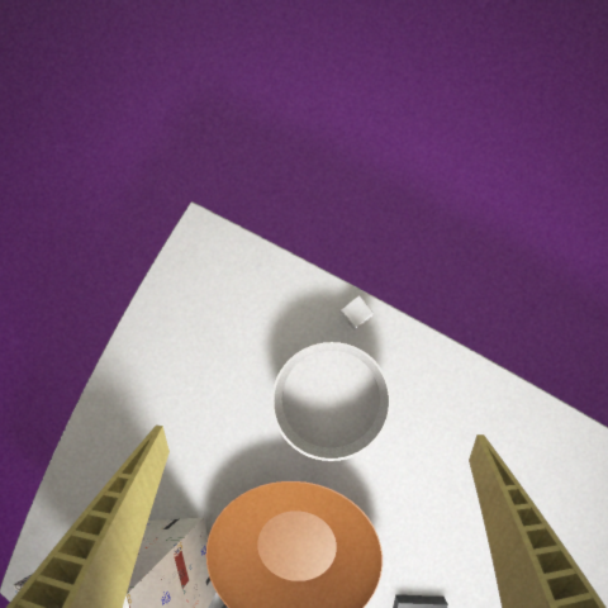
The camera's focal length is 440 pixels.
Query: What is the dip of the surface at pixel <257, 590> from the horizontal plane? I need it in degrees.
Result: 45 degrees
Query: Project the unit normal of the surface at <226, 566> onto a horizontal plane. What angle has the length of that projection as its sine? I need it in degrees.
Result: 50 degrees
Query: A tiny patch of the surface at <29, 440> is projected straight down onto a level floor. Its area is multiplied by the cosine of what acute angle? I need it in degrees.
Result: 0 degrees
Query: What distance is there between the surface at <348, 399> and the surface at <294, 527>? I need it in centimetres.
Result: 17.3 centimetres
